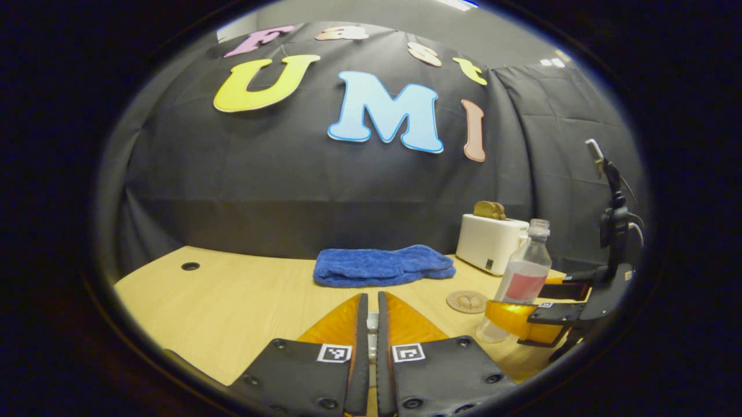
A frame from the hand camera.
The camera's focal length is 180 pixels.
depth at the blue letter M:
476 mm
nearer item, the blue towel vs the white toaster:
The blue towel
